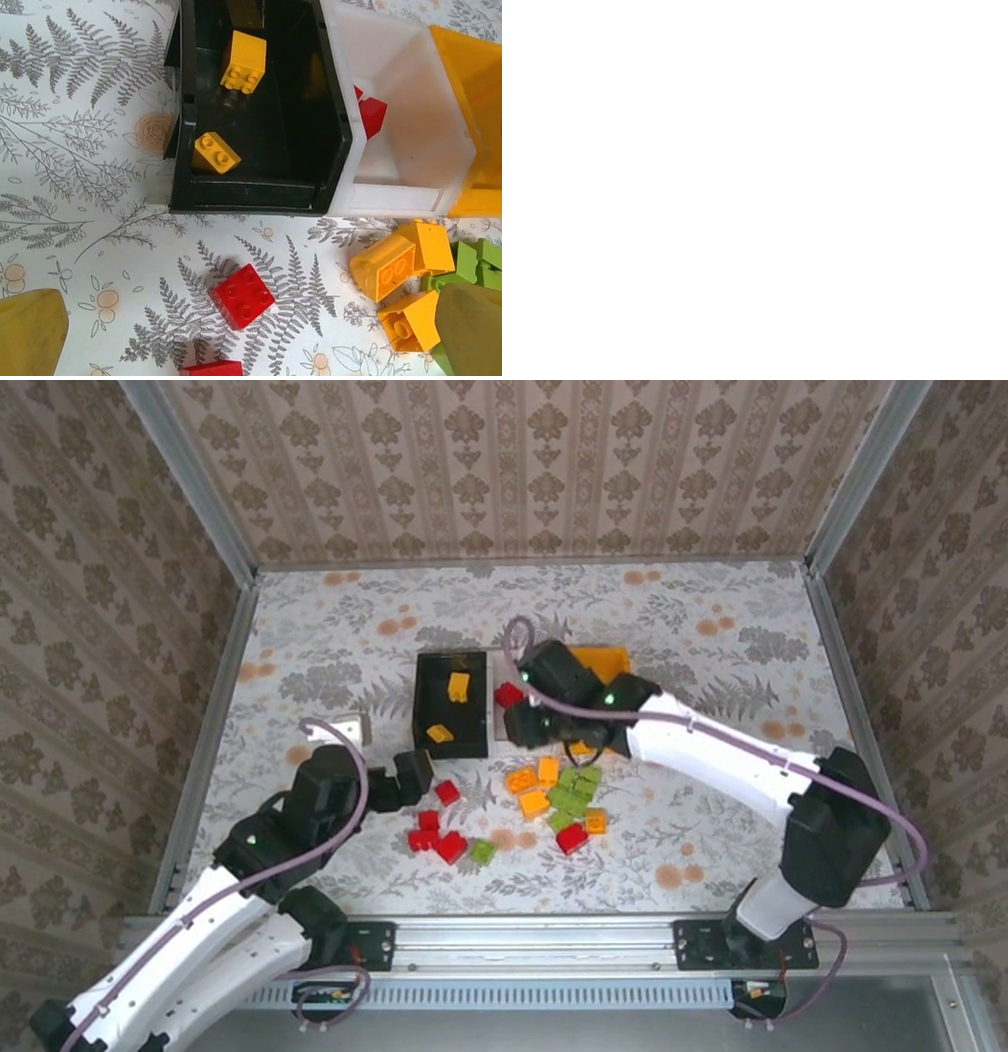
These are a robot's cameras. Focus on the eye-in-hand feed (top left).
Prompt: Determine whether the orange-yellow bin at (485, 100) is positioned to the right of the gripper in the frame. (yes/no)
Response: yes

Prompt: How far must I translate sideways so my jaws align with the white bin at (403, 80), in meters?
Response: right: 0.157 meters

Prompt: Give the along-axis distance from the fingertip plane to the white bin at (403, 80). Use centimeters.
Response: roughly 30.3 centimeters

